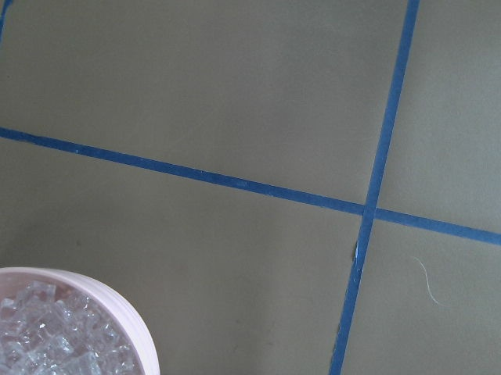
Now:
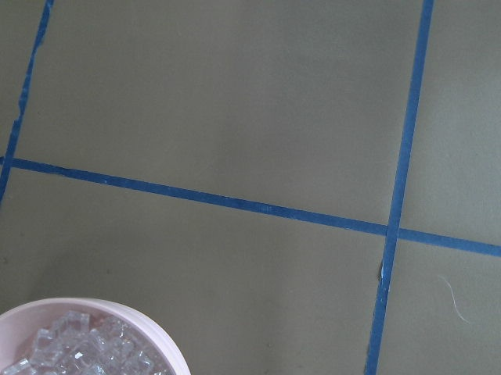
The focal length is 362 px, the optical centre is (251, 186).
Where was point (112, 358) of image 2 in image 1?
[76, 329]
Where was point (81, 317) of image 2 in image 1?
[47, 288]
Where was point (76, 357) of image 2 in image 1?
[39, 327]
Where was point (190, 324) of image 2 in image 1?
[160, 298]
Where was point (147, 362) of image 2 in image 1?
[112, 335]
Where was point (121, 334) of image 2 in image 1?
[85, 306]
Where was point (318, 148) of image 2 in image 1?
[298, 123]
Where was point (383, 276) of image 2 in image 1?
[357, 256]
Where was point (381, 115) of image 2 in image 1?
[364, 90]
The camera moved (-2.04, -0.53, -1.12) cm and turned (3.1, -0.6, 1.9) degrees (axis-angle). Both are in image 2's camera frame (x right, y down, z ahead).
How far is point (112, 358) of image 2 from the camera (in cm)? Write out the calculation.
Same point in image 1: (76, 329)
Lens distortion: small
With the camera's turn undone = (76, 329) rotated by (-3.1, 0.6, -1.9) degrees = (82, 357)
Parallax in x = 82 − 112 = -30 px
Pixels from centre = 82 − 251 = -169 px
Depth = (focal length × move right − pixels from centre × move ahead) / parallax = (362 × (-2.04) − (-169) × (-1.12)) / (-30) = (-738.48 − 189.28) / (-30) = -927.76 / (-30) = 30.9 cm
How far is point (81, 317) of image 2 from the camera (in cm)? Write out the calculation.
Same point in image 1: (47, 288)
Lens distortion: small
With the camera's turn undone = (47, 288) rotated by (-3.1, 0.6, -1.9) degrees = (52, 316)
Parallax in x = 52 − 81 = -29 px
Pixels from centre = 52 − 251 = -199 px
Depth = (focal length × move right − pixels from centre × move ahead) / parallax = (362 × (-2.04) − (-199) × (-1.12)) / (-29) = (-738.48 − 222.88) / (-29) = -961.36 / (-29) = 33.2 cm
